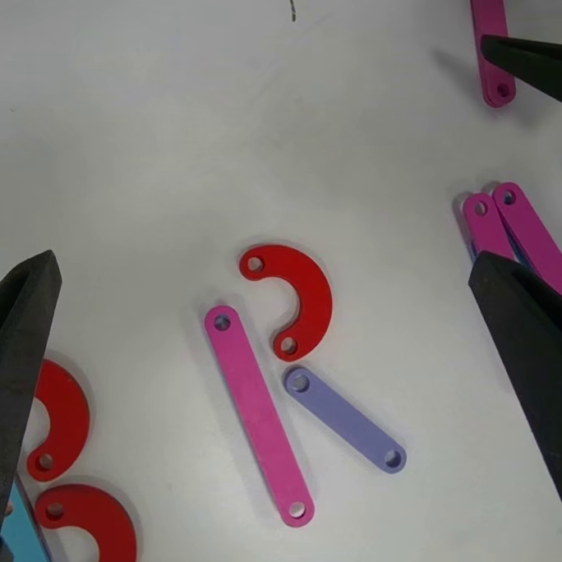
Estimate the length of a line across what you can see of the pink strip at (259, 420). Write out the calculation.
Real size ≈ 13.1 cm
Edge pixels: (215, 308), (302, 525)
Apparent size = √((302 − 215)² + (525 − 308)²) = 234 px
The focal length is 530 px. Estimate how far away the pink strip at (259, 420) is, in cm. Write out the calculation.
Distance from the camera = focal length × real size / apparent size = 530 × 13.1 / 234 = 29.7 cm
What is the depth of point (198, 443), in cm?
30.3
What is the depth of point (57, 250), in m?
0.299
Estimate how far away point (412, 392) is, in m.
0.319
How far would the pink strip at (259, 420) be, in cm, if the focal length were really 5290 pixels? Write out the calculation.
Distance from the camera = focal length × real size / apparent size = 5290 × 13.1 / 234 = 296.1 cm
